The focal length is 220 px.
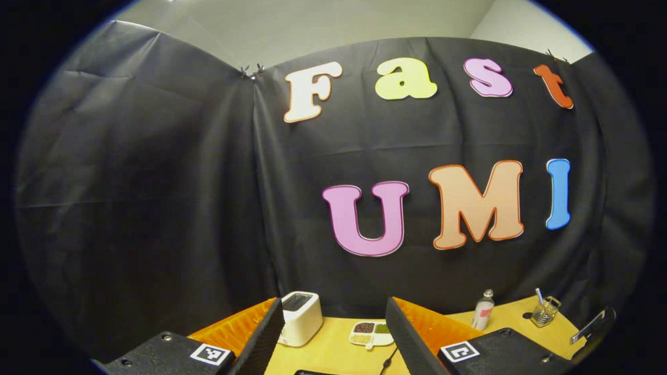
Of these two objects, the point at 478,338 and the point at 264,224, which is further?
the point at 264,224

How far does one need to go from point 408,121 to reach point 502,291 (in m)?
0.786

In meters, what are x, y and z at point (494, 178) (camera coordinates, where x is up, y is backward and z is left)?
(0.045, -0.565, -0.526)

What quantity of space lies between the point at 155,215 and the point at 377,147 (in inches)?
28.33

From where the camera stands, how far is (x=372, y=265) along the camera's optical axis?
0.702m

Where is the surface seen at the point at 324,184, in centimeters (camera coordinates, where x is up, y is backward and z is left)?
(1.1, -77.3, 3.3)

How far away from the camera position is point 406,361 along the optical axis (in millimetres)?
74

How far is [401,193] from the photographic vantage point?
26.73 inches

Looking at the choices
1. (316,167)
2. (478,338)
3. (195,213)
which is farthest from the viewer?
(316,167)

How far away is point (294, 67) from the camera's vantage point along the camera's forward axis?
2.852 ft

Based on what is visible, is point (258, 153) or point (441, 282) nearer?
point (441, 282)

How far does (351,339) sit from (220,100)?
109.9 centimetres

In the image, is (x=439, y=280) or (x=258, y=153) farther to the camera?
(x=258, y=153)

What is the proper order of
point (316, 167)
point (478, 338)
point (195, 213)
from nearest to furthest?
point (478, 338) → point (195, 213) → point (316, 167)

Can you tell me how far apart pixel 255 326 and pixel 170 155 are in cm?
62.3

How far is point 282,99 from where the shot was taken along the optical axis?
0.869m

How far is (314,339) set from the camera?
0.537 metres

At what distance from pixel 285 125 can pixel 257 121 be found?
0.158 meters

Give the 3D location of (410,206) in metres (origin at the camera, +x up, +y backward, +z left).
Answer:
(-0.068, -0.674, -0.254)

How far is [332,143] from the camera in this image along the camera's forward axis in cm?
77.3

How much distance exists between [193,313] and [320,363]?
1.288ft

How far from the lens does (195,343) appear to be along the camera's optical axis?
5.4 cm

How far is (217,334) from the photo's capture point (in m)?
0.075
